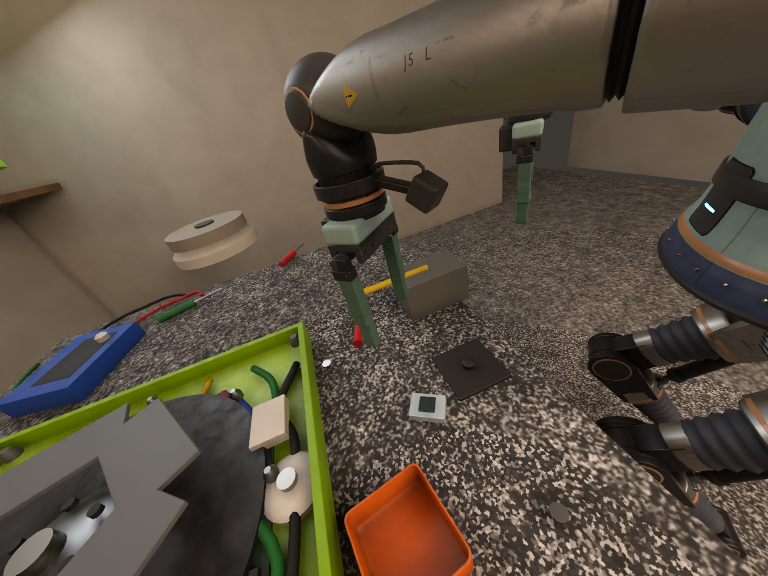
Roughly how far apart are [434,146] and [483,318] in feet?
5.630

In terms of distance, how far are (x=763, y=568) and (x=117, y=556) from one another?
54.13 inches

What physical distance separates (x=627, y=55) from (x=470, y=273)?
6.554 ft

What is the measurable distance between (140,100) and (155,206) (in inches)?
26.76

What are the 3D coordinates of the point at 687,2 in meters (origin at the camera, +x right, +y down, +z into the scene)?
(0.096, -0.091, 0.086)

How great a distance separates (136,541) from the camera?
298 mm

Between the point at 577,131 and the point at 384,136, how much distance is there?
251.2 cm

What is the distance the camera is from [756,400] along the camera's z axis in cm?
47.9

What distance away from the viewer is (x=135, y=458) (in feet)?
1.264

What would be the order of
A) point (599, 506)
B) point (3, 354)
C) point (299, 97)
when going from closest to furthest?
point (299, 97), point (599, 506), point (3, 354)

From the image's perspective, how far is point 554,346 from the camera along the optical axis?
1.345 metres

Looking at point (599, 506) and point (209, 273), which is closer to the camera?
point (599, 506)

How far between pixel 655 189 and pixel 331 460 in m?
3.427

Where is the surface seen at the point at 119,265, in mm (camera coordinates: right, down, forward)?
(-2095, -178, 2134)

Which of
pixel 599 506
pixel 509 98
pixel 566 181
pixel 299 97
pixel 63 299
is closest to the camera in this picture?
pixel 509 98

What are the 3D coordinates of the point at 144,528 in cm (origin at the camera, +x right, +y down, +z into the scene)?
(-27.3, 27.4, 30.7)

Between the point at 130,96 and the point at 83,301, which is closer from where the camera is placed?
the point at 130,96

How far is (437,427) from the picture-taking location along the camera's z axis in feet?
1.441

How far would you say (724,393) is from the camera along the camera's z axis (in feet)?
3.325

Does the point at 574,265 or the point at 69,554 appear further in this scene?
the point at 574,265

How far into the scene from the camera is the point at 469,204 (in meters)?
2.874

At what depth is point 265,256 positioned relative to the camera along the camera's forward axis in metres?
2.458

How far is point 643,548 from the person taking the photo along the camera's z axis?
0.287 m
